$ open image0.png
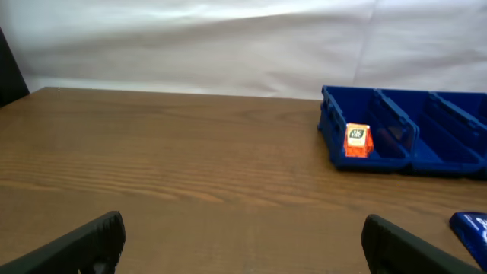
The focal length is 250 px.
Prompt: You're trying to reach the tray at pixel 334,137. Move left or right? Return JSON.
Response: {"answer": "right"}

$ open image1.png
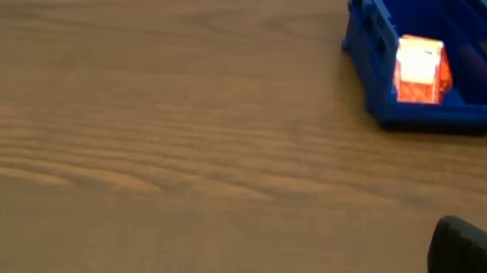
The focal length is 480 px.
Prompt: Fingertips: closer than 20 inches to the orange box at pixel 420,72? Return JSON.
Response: {"answer": true}

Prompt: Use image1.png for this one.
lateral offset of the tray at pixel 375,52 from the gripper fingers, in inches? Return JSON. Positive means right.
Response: {"right_in": 5.2}

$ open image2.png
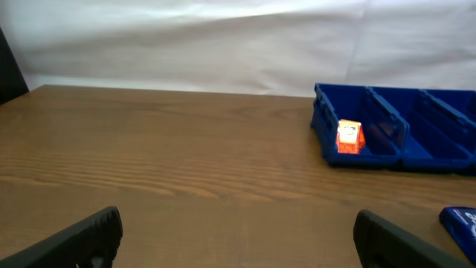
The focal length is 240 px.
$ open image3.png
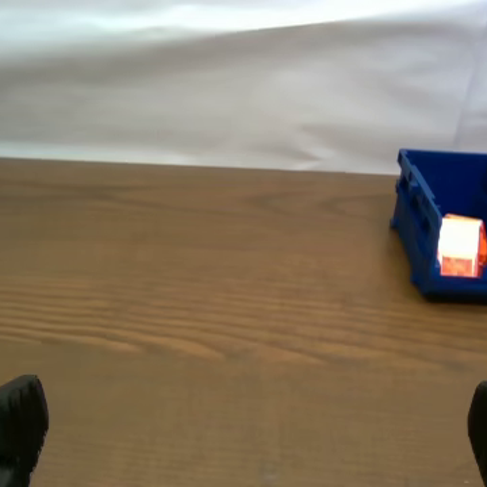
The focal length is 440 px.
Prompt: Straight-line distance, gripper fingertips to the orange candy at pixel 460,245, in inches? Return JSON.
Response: {"answer_in": 13.1}

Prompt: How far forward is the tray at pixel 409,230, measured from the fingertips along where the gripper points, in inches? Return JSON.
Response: {"answer_in": 12.8}

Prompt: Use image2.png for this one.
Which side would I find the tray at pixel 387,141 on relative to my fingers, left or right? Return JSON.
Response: {"answer": "right"}

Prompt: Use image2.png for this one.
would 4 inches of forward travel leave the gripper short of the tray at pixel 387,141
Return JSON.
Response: {"answer": true}

